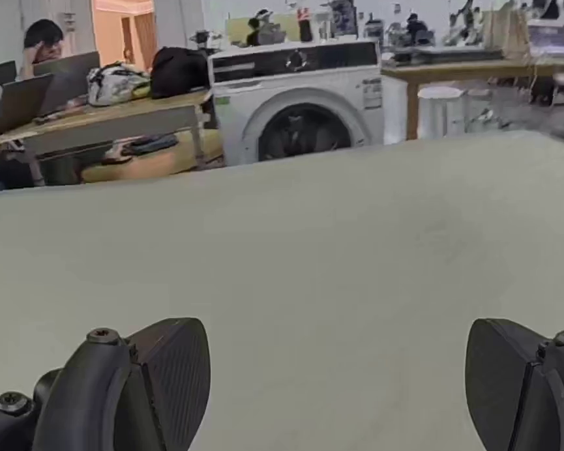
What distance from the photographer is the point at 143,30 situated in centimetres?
562.8

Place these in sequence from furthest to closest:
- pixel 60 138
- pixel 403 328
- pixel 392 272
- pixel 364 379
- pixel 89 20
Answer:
pixel 89 20 > pixel 60 138 > pixel 392 272 > pixel 403 328 > pixel 364 379

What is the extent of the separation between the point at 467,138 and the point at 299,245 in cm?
66.2

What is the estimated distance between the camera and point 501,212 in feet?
1.81

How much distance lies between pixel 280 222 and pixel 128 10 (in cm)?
669.4

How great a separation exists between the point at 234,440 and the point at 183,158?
57.61 inches

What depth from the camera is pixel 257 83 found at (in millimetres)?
1167

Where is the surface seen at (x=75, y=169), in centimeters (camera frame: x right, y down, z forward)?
(-99.8, -22.8, 160.8)

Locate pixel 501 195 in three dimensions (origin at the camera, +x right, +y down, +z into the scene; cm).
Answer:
(40.0, -4.3, 59.9)

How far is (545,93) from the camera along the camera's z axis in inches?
119.51

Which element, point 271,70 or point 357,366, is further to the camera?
point 271,70

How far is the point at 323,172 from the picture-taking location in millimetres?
856

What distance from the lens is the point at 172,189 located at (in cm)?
89.2

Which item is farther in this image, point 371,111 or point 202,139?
point 202,139

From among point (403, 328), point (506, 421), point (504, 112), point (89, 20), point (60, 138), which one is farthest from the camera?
point (89, 20)

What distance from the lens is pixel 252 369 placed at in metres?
0.37

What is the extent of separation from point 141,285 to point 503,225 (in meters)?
0.56

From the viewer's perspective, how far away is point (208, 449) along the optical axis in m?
0.29

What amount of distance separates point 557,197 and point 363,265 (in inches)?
15.88

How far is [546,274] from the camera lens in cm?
39.3

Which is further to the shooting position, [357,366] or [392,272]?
[392,272]

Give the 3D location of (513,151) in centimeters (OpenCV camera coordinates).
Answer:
(57.8, -17.0, 79.1)

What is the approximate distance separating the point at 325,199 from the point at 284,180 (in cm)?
16.0
